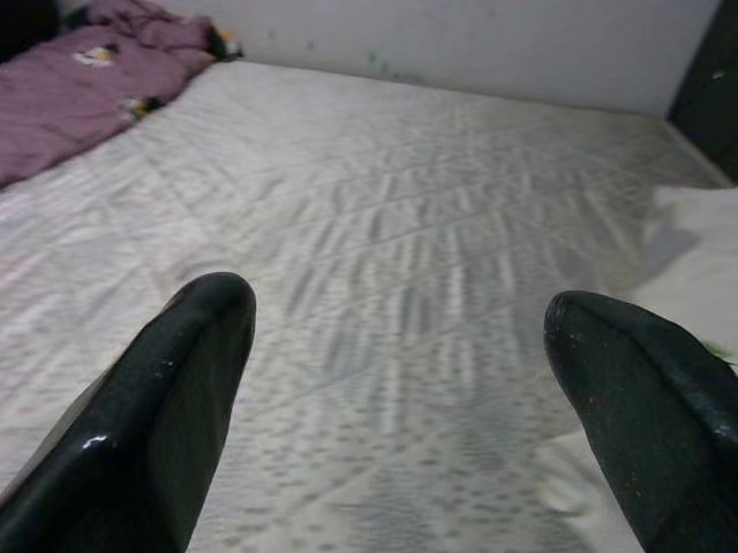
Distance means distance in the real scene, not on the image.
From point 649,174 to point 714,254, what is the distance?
1.928 ft

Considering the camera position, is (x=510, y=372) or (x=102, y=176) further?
(x=102, y=176)

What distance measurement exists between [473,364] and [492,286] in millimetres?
157

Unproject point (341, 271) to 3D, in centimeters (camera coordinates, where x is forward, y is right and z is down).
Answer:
(64.6, -4.4, -0.6)

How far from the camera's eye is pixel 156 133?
95.9 centimetres

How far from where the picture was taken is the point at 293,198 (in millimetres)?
789

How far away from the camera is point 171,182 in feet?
2.63

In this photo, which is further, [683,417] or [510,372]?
[510,372]

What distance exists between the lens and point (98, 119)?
0.94m

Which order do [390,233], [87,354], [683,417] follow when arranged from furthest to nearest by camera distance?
[390,233]
[87,354]
[683,417]

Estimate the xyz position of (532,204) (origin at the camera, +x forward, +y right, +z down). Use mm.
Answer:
(858, 288, -130)

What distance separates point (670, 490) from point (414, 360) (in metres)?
0.47

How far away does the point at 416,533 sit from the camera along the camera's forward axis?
0.38 m

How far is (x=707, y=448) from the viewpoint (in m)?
0.06

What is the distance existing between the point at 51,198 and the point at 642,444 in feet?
2.86

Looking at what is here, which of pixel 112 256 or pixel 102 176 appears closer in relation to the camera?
pixel 112 256

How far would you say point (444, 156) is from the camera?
0.99 m

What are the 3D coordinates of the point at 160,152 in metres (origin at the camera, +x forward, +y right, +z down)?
(0.890, -0.405, -0.234)

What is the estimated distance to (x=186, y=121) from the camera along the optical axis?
1.01 m

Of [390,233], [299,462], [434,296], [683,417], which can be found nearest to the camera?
[683,417]

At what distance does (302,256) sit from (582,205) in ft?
1.78

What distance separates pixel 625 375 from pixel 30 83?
4.361 ft

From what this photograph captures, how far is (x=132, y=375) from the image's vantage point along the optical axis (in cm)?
6.3
